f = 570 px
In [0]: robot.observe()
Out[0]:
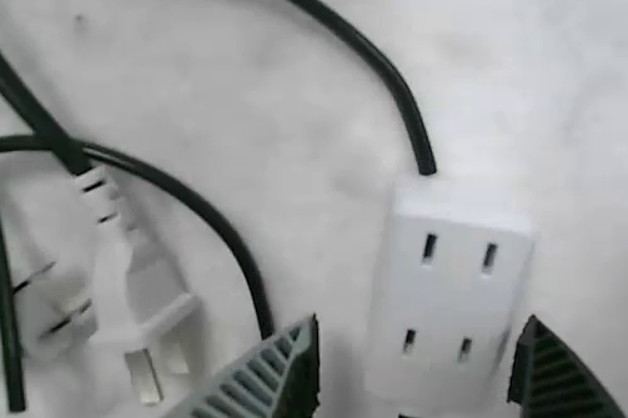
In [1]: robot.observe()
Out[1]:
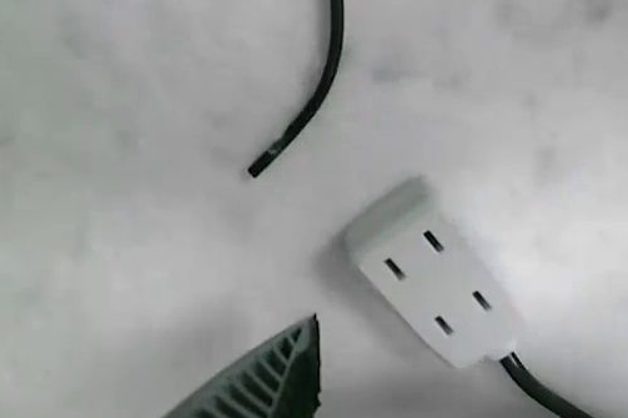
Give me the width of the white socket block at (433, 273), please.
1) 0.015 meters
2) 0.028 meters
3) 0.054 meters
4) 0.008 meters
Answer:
2) 0.028 meters
